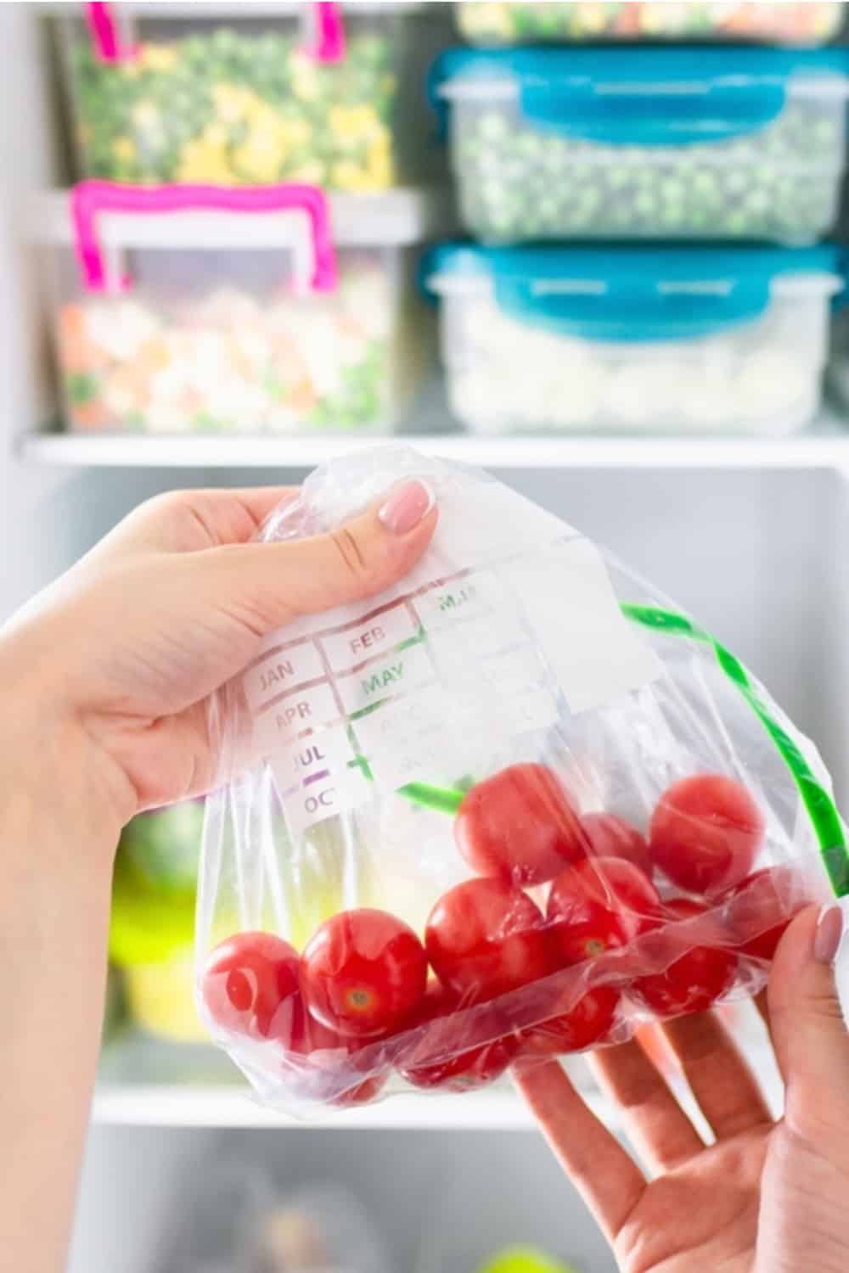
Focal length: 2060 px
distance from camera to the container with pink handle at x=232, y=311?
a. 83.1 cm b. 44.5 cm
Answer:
a
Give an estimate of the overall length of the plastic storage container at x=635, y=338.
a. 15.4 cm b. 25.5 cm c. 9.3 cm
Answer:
a
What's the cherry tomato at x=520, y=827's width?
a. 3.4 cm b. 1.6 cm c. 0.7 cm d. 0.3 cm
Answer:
a
